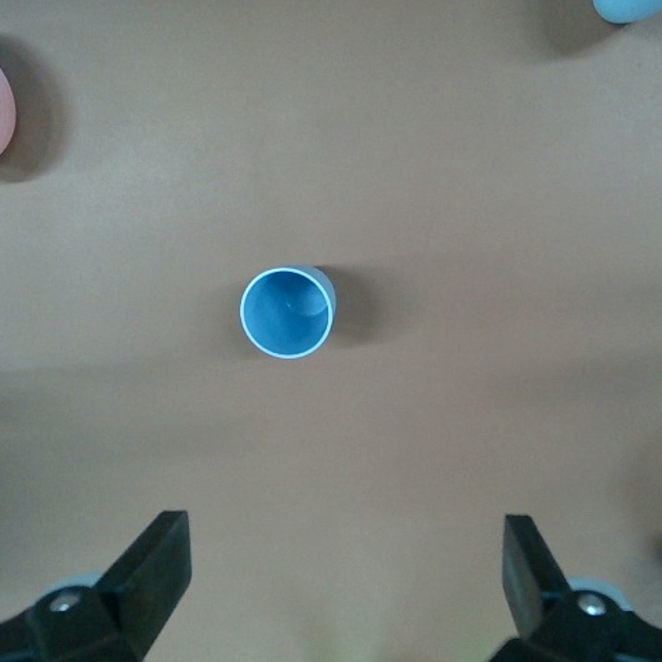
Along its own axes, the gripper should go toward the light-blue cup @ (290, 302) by 9 cm left and 5 cm up.
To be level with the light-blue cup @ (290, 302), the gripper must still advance 40 cm.
